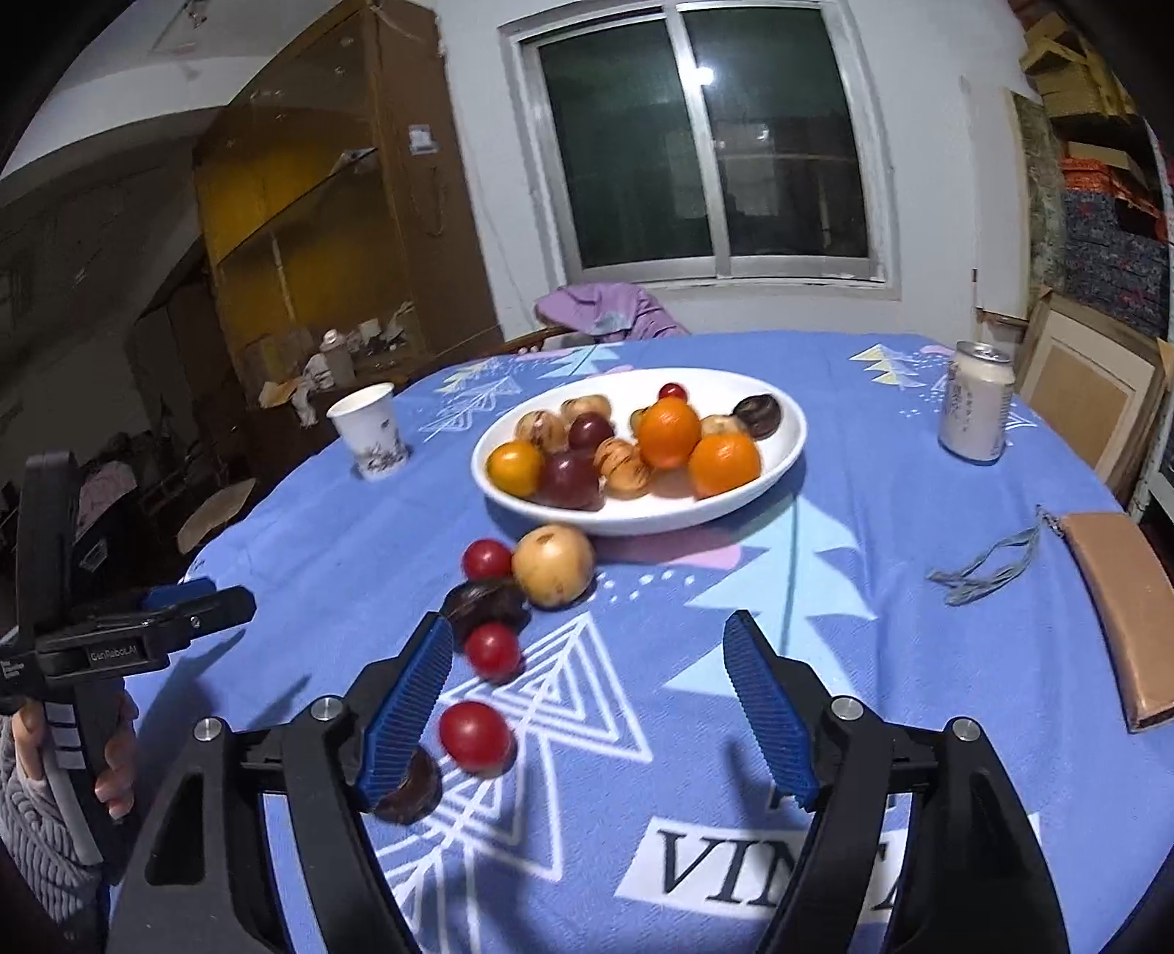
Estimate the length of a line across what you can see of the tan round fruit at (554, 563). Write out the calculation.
Actual size ≈ 4.4 cm
Endpoints: (532, 531), (578, 598)
Size in the image = sqrt((578 - 532)^2 + (598 - 531)^2) = 81 px
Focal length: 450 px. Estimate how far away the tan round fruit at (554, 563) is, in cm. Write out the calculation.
Distance = focal length * actual size / size in the image = 450 * 4.4 / 81 = 24.4 cm
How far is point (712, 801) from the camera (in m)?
0.139
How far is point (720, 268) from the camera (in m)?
1.325
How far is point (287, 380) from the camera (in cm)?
158.6
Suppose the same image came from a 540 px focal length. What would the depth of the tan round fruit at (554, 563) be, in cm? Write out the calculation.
Distance = focal length * actual size / size in the image = 540 * 4.4 / 81 = 29.3 cm
